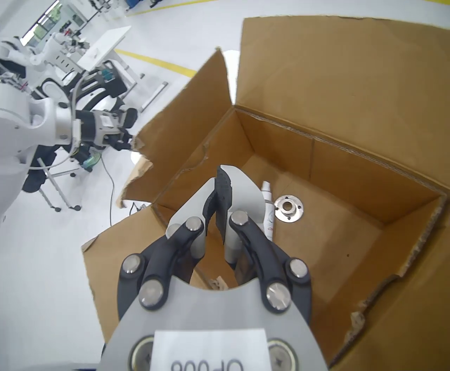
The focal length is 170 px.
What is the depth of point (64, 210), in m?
1.85
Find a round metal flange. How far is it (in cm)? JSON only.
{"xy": [289, 208], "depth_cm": 33.4}
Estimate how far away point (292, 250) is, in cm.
30.7
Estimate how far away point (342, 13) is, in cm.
127.3
